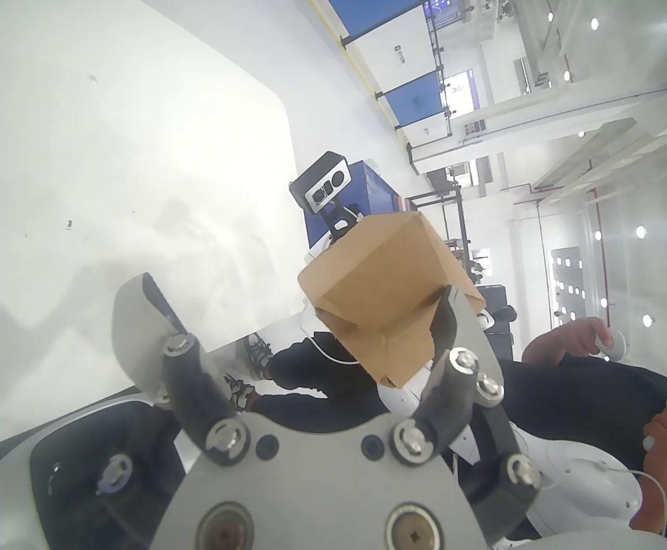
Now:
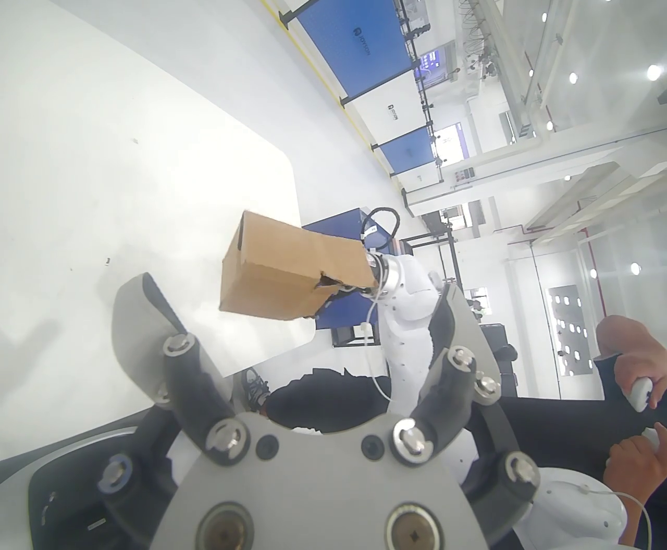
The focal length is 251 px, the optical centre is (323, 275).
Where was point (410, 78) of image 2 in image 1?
[420, 16]
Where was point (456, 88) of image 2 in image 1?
[469, 29]
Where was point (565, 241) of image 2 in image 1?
[572, 201]
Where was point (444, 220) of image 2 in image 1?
[450, 178]
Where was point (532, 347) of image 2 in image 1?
[530, 307]
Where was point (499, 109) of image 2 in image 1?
[514, 55]
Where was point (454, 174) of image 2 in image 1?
[464, 127]
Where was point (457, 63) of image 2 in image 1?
[471, 1]
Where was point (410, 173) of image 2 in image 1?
[416, 126]
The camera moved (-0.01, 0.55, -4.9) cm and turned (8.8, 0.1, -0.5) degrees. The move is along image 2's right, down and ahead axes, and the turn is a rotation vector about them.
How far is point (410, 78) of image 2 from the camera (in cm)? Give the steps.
In image 1: (420, 16)
Lens distortion: too large to triangulate
Depth by eye: about 338.1 cm
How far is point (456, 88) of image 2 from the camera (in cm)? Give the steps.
In image 1: (469, 29)
Lens distortion: too large to triangulate
Depth by eye: about 527.6 cm
